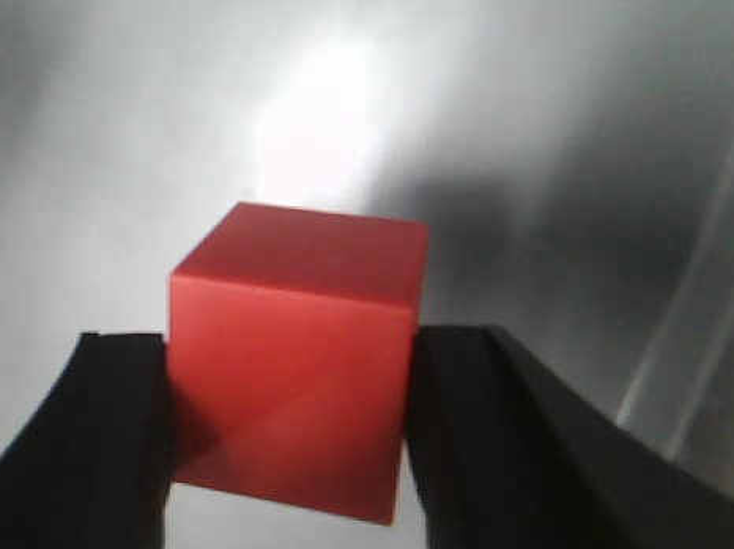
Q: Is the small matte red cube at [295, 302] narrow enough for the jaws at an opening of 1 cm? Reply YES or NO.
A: NO
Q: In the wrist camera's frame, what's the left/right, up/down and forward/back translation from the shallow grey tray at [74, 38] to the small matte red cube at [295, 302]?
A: right 6.5 cm, down 5.8 cm, back 13.3 cm
